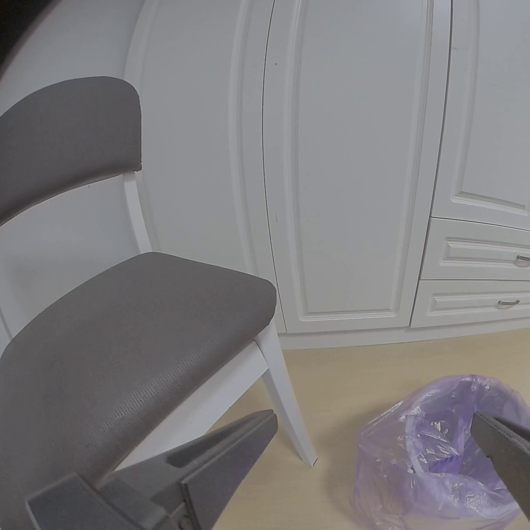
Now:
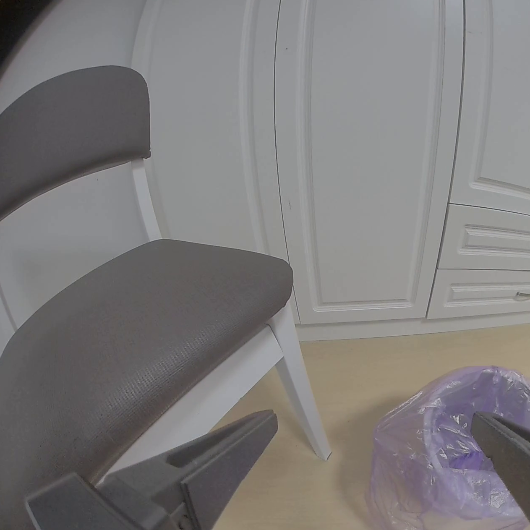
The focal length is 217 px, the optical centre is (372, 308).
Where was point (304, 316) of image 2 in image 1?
[290, 326]
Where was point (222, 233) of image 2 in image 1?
[210, 244]
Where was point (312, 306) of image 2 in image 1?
[298, 316]
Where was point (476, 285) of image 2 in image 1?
[458, 295]
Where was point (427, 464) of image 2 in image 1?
[408, 468]
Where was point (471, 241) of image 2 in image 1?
[452, 252]
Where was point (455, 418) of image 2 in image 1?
[436, 424]
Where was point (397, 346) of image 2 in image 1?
[382, 355]
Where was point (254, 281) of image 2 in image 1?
[240, 302]
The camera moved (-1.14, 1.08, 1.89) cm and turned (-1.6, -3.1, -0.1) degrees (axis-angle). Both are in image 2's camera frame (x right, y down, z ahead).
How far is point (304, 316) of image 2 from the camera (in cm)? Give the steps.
In image 1: (290, 326)
Lens distortion: small
With the camera's turn undone = (290, 326) rotated by (1.6, 3.1, 0.1) degrees = (303, 320)
Disparity in y = 320 - 316 = 4 px, too small to triangulate
Depth by eye: about 63.8 cm
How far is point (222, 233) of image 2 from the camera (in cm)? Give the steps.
In image 1: (210, 244)
Lens distortion: too large to triangulate
Depth by eye: about 45.5 cm
